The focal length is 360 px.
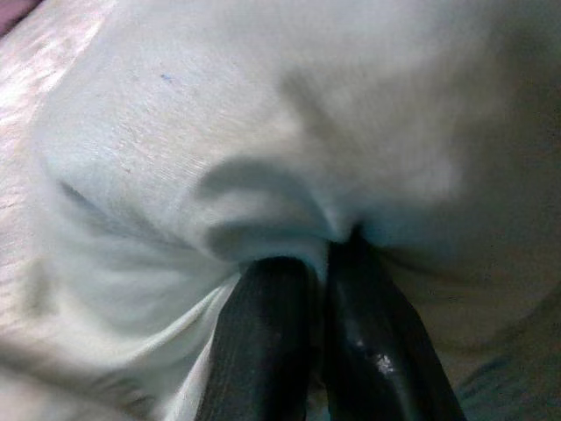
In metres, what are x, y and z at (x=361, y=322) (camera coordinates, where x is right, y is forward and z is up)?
(0.014, 0.064, -0.021)

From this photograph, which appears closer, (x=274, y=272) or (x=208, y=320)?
(x=274, y=272)

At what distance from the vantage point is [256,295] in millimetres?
68

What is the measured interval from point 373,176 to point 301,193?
0.014 meters

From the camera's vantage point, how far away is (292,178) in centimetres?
6.7

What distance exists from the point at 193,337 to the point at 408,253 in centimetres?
6.7

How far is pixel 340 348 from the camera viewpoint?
0.213ft

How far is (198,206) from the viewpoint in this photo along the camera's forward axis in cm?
7.8

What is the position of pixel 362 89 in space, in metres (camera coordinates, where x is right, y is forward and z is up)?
(0.015, 0.066, 0.021)

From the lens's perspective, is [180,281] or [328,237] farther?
[180,281]

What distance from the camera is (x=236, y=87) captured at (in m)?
0.072

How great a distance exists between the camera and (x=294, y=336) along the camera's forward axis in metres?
0.063

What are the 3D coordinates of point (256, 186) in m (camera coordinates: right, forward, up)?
(-0.005, 0.070, 0.004)

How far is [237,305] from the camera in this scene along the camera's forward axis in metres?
0.068

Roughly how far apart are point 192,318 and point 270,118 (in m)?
0.065

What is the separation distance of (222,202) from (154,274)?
0.138 feet

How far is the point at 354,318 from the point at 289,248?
0.058 ft

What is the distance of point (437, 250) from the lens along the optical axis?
76 mm

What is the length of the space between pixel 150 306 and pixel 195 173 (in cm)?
5.7

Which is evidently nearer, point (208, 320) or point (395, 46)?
point (395, 46)

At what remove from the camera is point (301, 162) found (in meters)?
0.066
